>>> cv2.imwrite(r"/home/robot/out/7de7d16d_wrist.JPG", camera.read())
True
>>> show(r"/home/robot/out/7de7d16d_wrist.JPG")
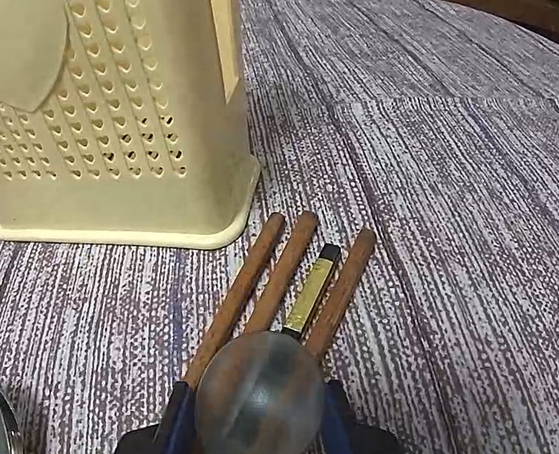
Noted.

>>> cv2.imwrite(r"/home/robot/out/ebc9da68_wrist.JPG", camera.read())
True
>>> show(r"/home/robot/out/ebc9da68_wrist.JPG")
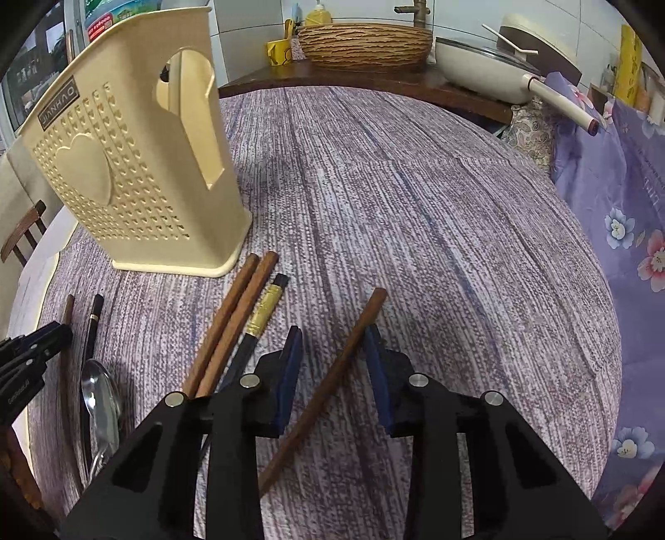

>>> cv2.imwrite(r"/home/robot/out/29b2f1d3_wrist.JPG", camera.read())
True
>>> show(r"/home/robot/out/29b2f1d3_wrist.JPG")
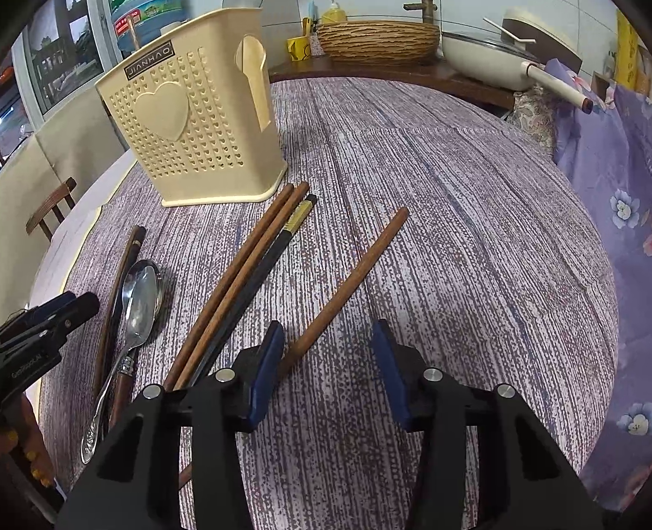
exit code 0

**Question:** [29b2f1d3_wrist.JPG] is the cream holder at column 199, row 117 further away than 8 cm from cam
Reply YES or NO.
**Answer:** YES

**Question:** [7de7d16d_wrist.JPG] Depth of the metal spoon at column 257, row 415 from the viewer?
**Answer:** Roughly 10.7 cm.

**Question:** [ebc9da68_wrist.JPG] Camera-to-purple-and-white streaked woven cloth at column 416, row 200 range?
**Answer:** About 19.2 cm from the camera.

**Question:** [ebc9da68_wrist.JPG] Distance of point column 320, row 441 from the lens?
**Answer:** 9.9 cm or so.

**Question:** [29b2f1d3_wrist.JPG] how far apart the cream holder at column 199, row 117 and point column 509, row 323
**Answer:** Around 23.9 cm, point to point.

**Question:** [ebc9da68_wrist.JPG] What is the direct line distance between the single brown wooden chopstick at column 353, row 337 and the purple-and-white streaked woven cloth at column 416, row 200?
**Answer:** Around 12.4 cm.

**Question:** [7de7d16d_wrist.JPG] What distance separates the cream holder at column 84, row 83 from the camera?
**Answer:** The cream holder at column 84, row 83 sits about 12.8 cm away.

